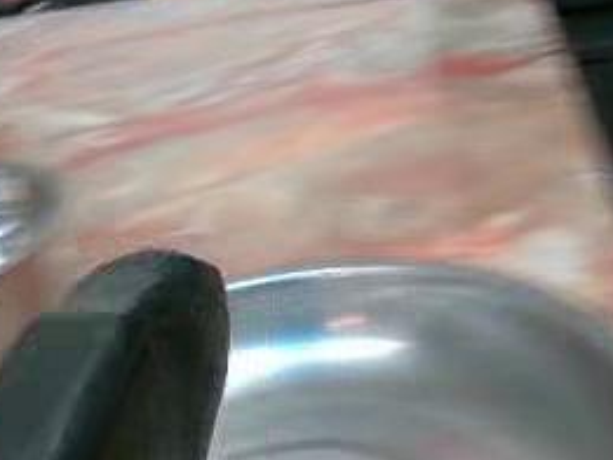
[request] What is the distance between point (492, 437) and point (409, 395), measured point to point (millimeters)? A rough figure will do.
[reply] 27 millimeters
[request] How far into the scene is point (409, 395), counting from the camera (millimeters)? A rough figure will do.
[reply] 247 millimeters
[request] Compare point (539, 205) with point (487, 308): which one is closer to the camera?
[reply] point (487, 308)
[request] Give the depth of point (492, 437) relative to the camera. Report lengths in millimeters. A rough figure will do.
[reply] 229 millimeters
